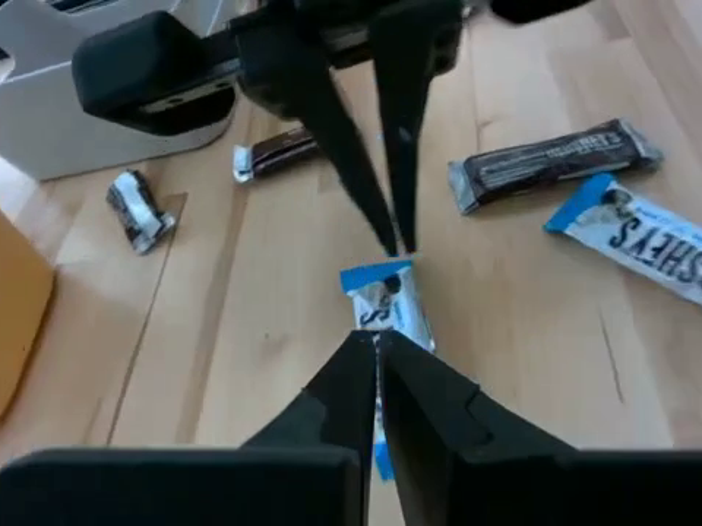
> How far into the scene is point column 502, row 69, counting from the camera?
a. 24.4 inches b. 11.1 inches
b
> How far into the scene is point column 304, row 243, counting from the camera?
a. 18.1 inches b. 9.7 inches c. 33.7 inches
b
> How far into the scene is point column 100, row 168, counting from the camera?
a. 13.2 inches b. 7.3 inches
a
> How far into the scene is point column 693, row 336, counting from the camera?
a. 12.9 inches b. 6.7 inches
b
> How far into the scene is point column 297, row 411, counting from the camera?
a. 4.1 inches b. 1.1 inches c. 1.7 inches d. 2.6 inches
d
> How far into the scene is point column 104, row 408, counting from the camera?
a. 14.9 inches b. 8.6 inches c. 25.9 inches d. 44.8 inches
b
